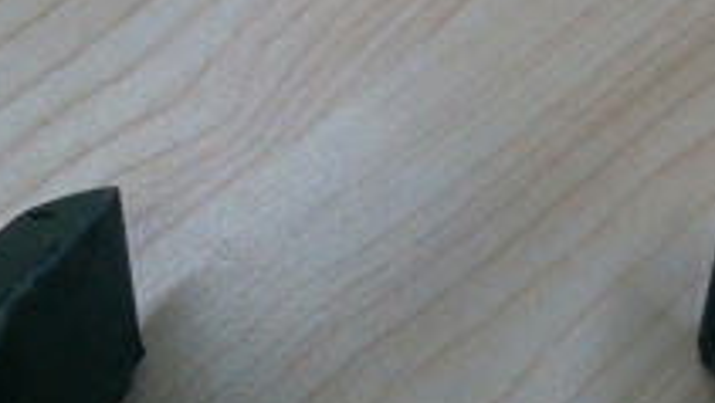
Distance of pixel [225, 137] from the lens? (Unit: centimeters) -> Around 12.2 centimeters
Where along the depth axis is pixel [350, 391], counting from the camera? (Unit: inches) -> Around 4.0 inches
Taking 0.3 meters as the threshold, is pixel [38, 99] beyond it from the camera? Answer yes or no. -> No
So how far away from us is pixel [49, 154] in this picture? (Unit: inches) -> Around 4.7 inches
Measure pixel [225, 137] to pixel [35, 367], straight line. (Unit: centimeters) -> Around 5.9 centimeters
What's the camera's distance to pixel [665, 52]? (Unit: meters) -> Around 0.130 meters
